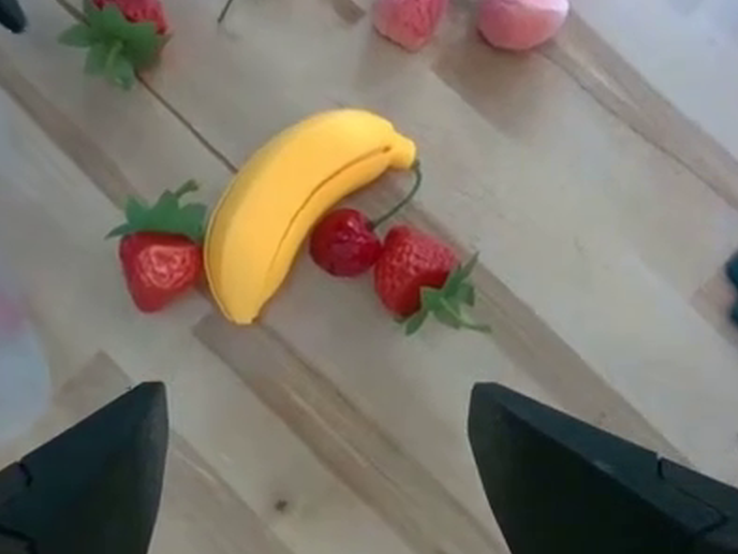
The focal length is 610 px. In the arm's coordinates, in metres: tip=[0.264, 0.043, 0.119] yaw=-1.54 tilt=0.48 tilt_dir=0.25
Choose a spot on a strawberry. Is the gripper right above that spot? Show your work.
Strawberry: pixel (160, 261)
Going straight down, the gripper lands at: (345, 388)
Error right in the image ~ -0.066 m
Error up in the image ~ 0.046 m
Image right, in the arm's axes = (cos(yaw), sin(yaw)) = (cos(-1.54), sin(-1.54)) = (0.031, -1.000)
Image up, in the arm's axes = (-sin(yaw), cos(yaw)) = (1.000, 0.031)
Move = error right * image right + error up * image up = -0.066 * (0.031, -1.000) + 0.046 * (1.000, 0.031) = (0.044, 0.067) m
Goal = tip + move = (0.264, 0.043) + (0.044, 0.067) = (0.308, 0.110) m
Length of the move = sqrt(0.044**2 + 0.067**2) = 0.080 m
Lined up (within 0.02 m)? 0.080 >= 0.02, so no
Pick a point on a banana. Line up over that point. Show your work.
Banana: pixel (295, 210)
Going straight down, the gripper lands at: (345, 388)
Error right in the image ~ -0.016 m
Error up in the image ~ 0.064 m
Image right, in the arm's axes = (cos(yaw), sin(yaw)) = (cos(-1.54), sin(-1.54)) = (0.031, -1.000)
Image up, in the arm's axes = (-sin(yaw), cos(yaw)) = (1.000, 0.031)
Move = error right * image right + error up * image up = -0.016 * (0.031, -1.000) + 0.064 * (1.000, 0.031) = (0.064, 0.018) m
Goal = tip + move = (0.264, 0.043) + (0.064, 0.018) = (0.328, 0.061) m
Length of the move = sqrt(0.064**2 + 0.018**2) = 0.066 m
Already lined up (within 0.02 m)? 0.066 >= 0.02, so no
